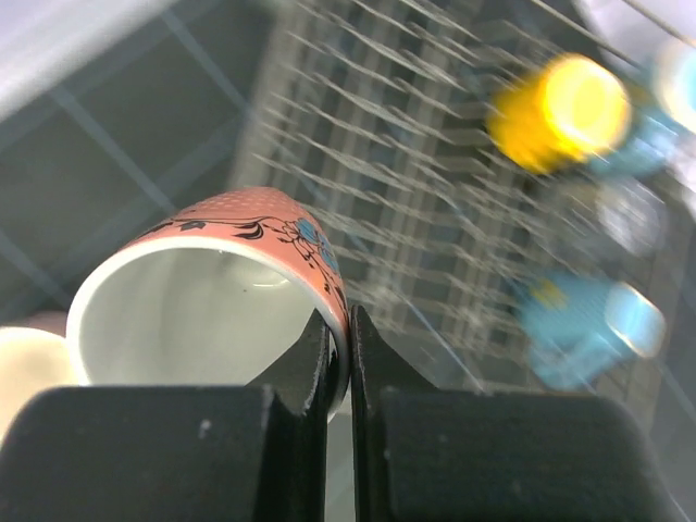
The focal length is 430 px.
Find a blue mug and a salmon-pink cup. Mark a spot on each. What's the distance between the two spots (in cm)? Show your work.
Blue mug: at (585, 325), depth: about 40.3 cm
Salmon-pink cup: at (201, 301), depth: about 17.3 cm
Gap in the image plane: about 28.8 cm
Depth gap = 40.3 - 17.3 = 23.0 cm
Total distance = sqrt(gap in the image plane^2 + depth gap^2) = sqrt(28.8^2 + 23.0^2) = 36.9 cm
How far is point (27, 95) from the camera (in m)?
0.323
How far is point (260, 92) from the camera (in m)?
0.381
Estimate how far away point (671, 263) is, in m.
0.585
